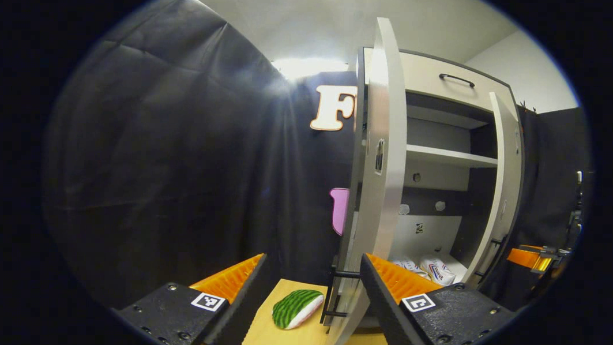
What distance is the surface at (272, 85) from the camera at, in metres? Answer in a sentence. The camera is separated from the surface at (272, 85) by 0.94 metres.
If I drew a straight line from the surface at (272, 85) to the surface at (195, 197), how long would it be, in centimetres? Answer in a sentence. The real-world distance between the surface at (272, 85) and the surface at (195, 197) is approximately 80 centimetres.
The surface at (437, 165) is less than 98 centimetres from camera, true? yes
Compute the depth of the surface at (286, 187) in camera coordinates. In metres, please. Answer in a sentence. The surface at (286, 187) has a depth from the camera of 1.05 metres.
